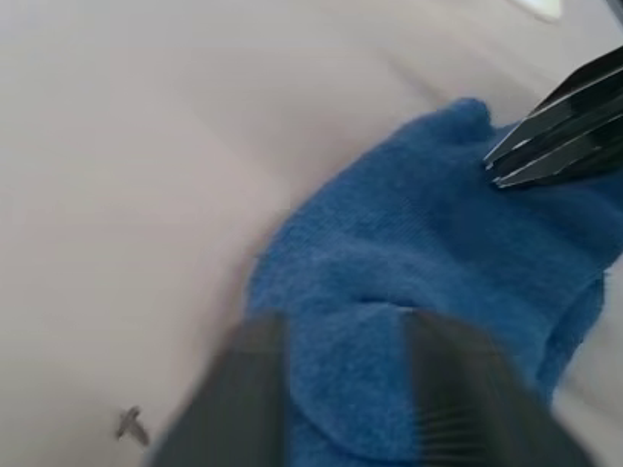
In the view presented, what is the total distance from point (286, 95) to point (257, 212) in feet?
0.191

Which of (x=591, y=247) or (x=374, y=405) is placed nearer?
(x=374, y=405)

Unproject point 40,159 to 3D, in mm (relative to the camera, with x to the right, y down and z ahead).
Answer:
(-69, -19, 153)

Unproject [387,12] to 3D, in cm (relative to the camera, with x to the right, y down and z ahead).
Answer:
(3.5, -10.2, 28.9)

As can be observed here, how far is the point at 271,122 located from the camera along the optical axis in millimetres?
203

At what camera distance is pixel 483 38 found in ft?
1.045

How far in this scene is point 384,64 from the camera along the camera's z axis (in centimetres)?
25.8

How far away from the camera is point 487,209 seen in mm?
207

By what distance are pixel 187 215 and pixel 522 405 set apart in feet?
0.371

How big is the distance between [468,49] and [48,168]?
0.220 m

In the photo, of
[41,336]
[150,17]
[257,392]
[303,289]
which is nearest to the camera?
[257,392]

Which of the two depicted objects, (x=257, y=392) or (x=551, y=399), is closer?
(x=257, y=392)

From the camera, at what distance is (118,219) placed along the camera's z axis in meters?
0.153

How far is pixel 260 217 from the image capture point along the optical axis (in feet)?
0.575

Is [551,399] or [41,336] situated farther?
[551,399]

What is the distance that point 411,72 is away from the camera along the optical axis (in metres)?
0.264

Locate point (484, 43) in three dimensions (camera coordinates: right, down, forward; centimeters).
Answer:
(8.8, -9.6, 31.7)

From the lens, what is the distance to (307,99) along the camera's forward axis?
0.219m

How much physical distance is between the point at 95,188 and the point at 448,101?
0.530 ft

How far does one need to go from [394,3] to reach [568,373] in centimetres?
19.1

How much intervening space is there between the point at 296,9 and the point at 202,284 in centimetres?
14.7

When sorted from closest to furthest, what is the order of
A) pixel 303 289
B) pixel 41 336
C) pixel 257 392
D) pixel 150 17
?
pixel 257 392
pixel 41 336
pixel 303 289
pixel 150 17

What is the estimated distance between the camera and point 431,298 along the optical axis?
0.167 meters
